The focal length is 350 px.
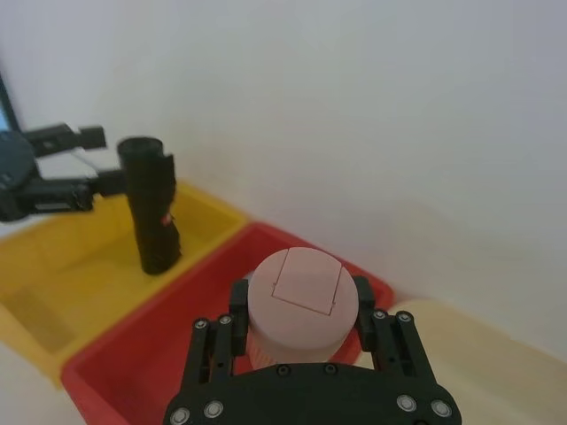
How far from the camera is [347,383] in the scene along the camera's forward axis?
106mm

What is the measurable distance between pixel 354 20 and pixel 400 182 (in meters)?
0.142

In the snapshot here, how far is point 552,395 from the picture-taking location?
296mm

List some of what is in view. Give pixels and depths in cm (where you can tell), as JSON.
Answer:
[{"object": "pink-capped container", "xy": [303, 283], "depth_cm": 15.4}, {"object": "small red label", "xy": [164, 220]}]

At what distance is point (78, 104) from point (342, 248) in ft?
1.648

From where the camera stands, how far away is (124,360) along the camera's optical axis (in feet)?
0.997

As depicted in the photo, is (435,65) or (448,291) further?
(448,291)

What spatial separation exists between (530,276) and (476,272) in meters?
0.040

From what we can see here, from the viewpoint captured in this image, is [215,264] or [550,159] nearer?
[550,159]

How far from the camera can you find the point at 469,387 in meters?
0.313

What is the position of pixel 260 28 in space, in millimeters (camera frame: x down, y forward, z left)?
(-174, 328, 23)

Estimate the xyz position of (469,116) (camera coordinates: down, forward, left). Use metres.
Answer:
(-0.072, 0.257, -0.137)

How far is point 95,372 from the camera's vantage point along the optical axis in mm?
279

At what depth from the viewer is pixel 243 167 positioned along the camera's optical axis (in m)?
0.426

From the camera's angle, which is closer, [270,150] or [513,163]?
[513,163]

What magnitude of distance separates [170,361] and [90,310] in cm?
12.3

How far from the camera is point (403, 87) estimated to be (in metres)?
0.277

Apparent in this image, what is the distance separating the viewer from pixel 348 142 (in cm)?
33.0
